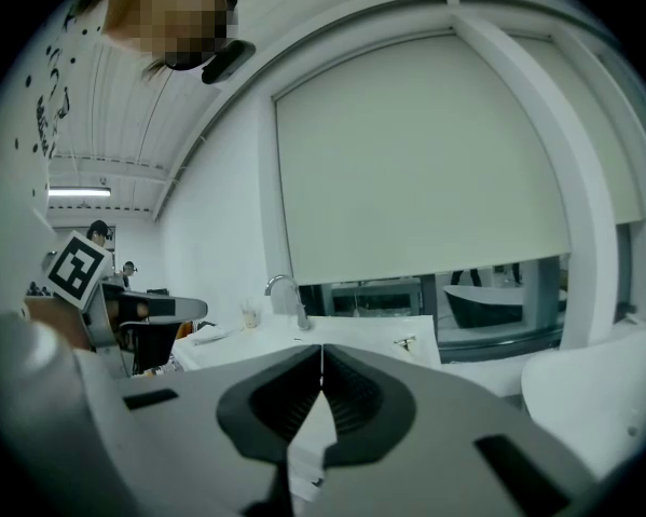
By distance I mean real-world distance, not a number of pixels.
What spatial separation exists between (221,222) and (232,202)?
0.20 m

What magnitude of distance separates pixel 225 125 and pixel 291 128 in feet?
2.53

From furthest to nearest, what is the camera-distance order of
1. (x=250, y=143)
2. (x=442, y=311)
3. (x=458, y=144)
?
(x=442, y=311) > (x=250, y=143) > (x=458, y=144)

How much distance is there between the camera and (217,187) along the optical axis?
1158 mm

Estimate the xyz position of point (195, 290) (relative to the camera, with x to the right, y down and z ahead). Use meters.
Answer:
(-1.380, 0.347, 1.490)

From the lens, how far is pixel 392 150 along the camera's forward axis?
2.215 ft

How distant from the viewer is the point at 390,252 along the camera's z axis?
71.4 cm

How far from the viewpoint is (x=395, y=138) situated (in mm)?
661

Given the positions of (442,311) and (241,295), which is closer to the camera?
(241,295)

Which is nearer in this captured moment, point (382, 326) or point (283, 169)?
point (382, 326)

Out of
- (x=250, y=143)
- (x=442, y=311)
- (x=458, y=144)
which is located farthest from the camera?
(x=442, y=311)

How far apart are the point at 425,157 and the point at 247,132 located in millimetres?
1174

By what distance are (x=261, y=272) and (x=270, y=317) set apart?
259 mm

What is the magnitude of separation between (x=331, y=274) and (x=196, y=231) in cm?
145.8

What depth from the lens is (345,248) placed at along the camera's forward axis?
0.83m

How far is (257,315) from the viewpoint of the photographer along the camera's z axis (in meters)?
0.86

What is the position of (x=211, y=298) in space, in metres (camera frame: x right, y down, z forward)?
(-0.990, 0.353, 1.268)

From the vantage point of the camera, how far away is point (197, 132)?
1252 mm

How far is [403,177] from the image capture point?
662 mm

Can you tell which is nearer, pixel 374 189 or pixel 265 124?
pixel 374 189

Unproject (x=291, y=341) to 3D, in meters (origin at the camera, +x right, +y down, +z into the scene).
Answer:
(-0.132, 0.350, 0.635)

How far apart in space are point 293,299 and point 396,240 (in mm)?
705

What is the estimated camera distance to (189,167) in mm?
1623
